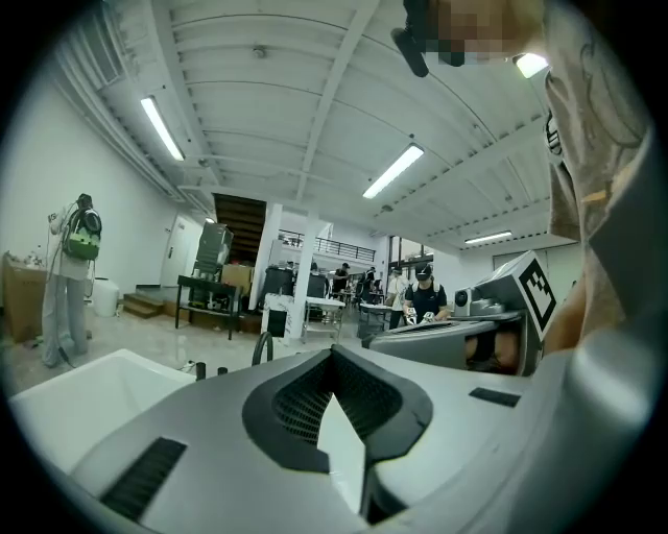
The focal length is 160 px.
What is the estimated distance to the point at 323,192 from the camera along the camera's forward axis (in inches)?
119.87

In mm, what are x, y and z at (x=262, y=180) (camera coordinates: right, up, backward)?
(-1425, 1722, -2736)

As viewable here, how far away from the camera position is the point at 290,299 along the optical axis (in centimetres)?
242.4

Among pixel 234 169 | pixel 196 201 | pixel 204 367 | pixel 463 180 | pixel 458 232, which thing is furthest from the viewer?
pixel 458 232

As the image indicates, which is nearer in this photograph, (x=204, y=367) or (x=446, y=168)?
(x=204, y=367)

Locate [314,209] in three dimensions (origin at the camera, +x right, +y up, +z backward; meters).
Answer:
(-0.425, 1.259, -3.247)

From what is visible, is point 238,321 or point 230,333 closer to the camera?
point 230,333

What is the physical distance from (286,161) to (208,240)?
2.20 m

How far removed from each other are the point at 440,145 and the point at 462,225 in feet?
8.74

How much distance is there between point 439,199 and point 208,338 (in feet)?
15.37

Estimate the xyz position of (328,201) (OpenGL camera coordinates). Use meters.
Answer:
(-0.141, 1.479, -3.375)

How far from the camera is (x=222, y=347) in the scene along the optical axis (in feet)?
5.91

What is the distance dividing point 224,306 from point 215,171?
260.6 cm

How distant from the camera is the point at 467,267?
4502 millimetres

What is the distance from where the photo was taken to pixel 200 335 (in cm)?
193.7

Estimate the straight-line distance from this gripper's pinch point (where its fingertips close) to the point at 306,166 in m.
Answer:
2.52

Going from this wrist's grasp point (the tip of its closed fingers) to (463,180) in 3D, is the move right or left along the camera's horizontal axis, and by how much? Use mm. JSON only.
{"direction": "right", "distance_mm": 2052}

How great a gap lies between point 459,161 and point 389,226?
2371mm

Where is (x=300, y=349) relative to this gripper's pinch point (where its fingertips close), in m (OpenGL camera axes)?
(-0.571, -1.295, -2.268)

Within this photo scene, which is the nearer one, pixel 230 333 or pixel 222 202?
pixel 230 333

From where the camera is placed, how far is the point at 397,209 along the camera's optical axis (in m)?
2.98

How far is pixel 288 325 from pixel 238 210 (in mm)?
3025

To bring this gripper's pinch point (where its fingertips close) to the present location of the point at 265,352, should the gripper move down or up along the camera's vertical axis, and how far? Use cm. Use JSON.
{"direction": "down", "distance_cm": 118.2}

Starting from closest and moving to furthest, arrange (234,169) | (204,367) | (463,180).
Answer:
(204,367) < (463,180) < (234,169)

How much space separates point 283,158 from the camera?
6.974 ft

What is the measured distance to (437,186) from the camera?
79.89 inches

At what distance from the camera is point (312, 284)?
3.43 metres
